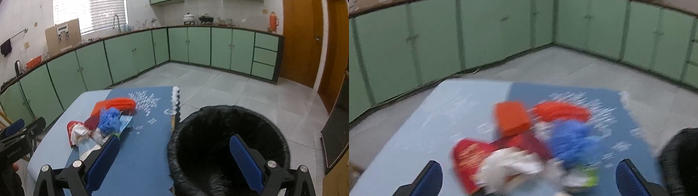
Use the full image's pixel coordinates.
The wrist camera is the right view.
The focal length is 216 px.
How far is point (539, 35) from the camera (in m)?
2.425
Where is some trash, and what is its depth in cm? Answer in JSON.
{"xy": [526, 156], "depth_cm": 28.0}
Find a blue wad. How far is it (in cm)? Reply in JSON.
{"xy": [573, 142], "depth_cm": 31.2}
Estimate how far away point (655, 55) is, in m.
1.861
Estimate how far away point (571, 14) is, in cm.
234.5
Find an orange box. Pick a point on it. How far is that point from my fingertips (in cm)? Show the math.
Where the fingertips would meet: pixel (528, 155), depth ≈ 13.1 cm
Orange box: pixel (512, 118), depth ≈ 42.8 cm
Forward = object depth − fingertip depth = 42.8 − 13.1 = 29.7 cm
Right of the fingertips ≈ -3.3 cm
Down from the fingertips ≈ 0.3 cm
Distance = √(forward² + right² + down²) = √(29.7² + (-3.3)² + 0.3²) = 29.9 cm
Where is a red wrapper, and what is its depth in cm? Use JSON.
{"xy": [469, 159], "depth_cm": 32.2}
